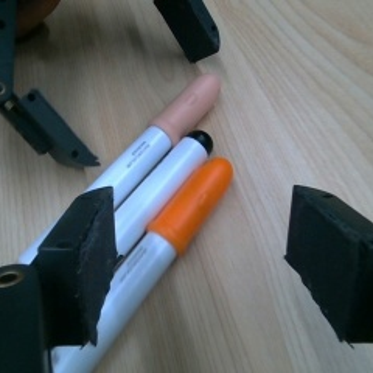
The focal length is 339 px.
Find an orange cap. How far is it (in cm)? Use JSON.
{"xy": [195, 199], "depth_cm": 13.8}
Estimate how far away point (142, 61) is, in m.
0.198
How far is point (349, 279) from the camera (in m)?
0.072
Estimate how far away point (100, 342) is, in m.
0.112
